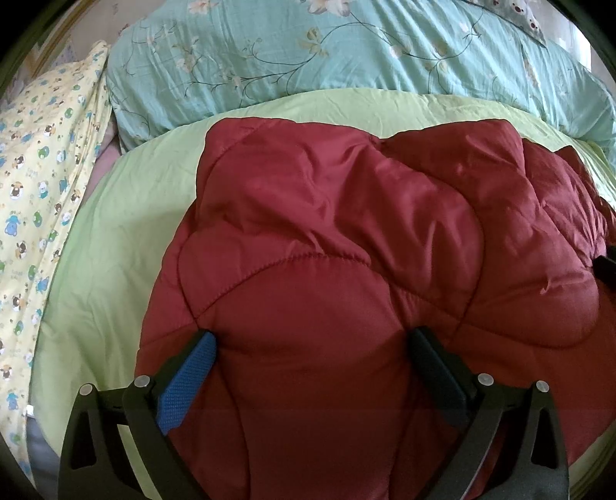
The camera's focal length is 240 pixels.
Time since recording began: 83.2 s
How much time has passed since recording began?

83.2 s have passed since recording began.

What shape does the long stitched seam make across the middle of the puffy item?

A curved arch

the depth at the dark red quilted jacket near (347, 231)? I need it in centimetres.

Maybe 12.9 cm.

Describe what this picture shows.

A puffy dark red quilted item, which looks like a jacket, lies on a light green sheet in front of teal floral bedding, with black gripper fingers reaching in from the bottom.

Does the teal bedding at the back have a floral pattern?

Yes, the teal bedding has flowers and vines on it.

